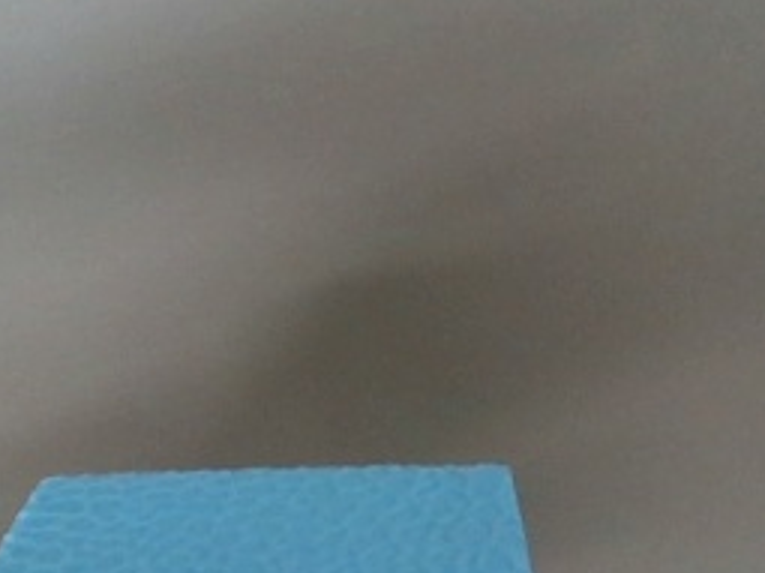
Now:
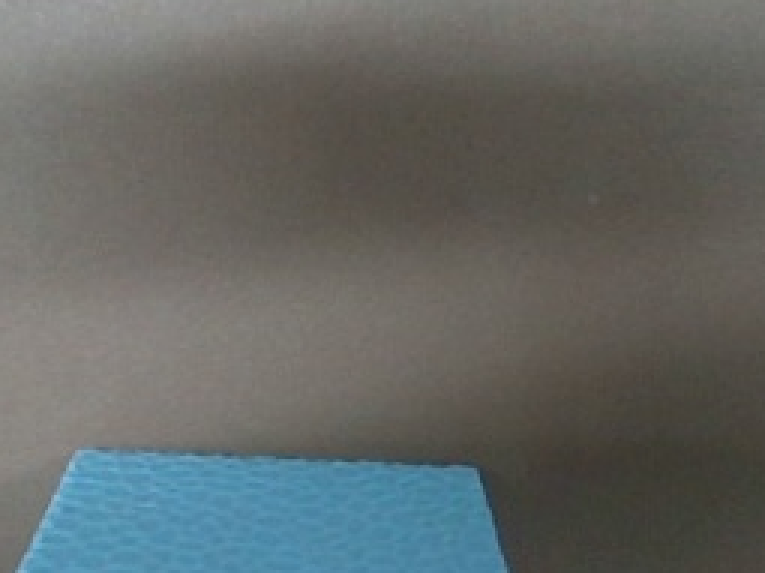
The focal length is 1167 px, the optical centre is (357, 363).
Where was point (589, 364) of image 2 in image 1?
out of view
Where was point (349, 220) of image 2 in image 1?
out of view
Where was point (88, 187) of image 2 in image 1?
out of view
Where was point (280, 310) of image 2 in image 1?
out of view
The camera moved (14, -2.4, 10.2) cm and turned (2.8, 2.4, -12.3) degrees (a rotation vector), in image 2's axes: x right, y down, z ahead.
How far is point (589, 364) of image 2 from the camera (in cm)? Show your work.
In image 1: out of view, so can't triangulate
Depth by eye ~ 16.6 cm
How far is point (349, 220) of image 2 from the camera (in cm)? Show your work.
In image 1: out of view, so can't triangulate
Depth by eye ~ 15.7 cm
